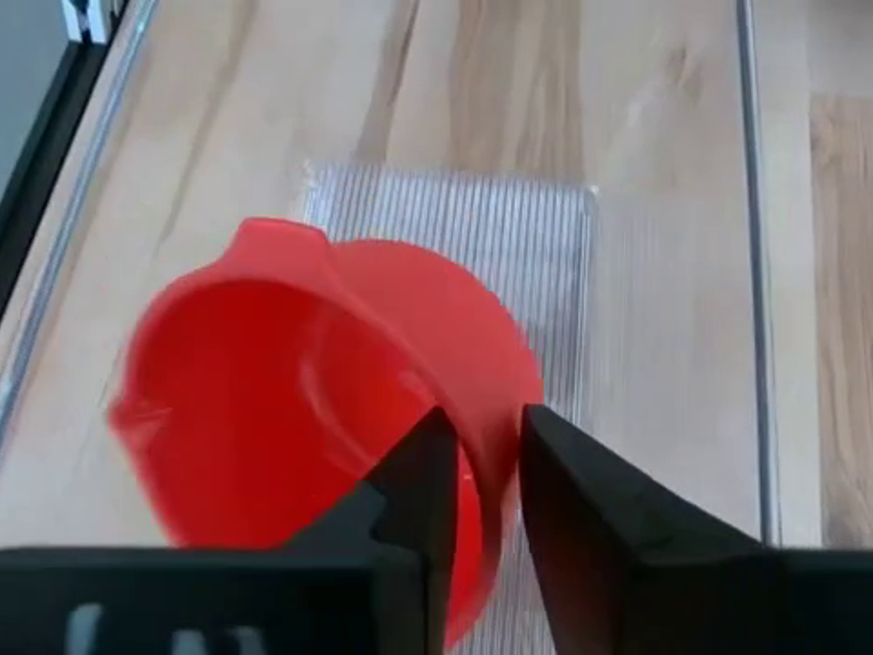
With respect to the gripper tips, the lateral displacement of the red measuring cup @ (301, 393) is 46 millimetres to the left.
The range from the camera to the red measuring cup @ (301, 393) is 152 millimetres.
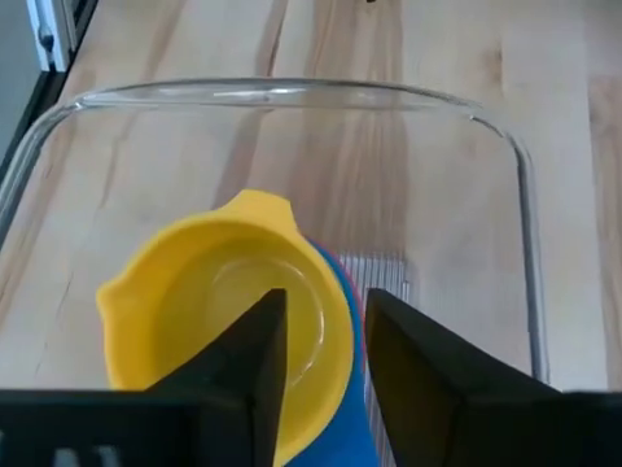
With respect to the gripper tips, the lateral displacement of the basket @ (271, 91) is 22 millimetres to the left.
The range from the camera to the basket @ (271, 91) is 257 millimetres.
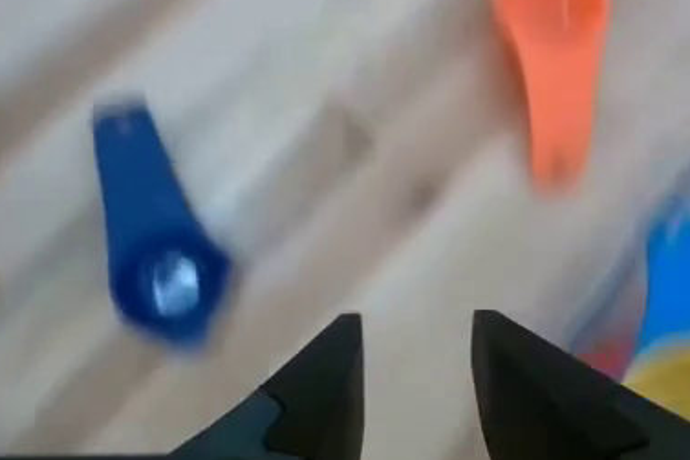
With respect to the gripper tips, the lateral displacement of the dark blue cup @ (158, 244) is 109 millimetres to the left.
The range from the camera to the dark blue cup @ (158, 244) is 285 millimetres.
